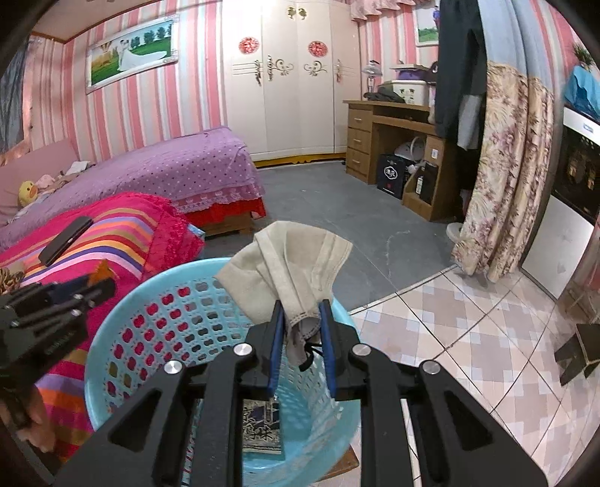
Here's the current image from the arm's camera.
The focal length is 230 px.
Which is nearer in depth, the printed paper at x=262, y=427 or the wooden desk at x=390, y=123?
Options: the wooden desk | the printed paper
the printed paper
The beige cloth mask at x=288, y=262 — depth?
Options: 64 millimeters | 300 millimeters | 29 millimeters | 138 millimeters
138 millimeters
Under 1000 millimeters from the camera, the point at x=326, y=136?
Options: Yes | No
No
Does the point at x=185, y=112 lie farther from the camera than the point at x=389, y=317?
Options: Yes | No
Yes
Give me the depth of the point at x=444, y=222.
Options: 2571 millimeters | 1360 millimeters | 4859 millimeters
1360 millimeters
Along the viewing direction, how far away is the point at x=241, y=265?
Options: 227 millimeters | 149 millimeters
149 millimeters
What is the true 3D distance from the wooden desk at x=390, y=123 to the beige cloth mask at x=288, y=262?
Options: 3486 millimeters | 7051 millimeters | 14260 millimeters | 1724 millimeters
1724 millimeters
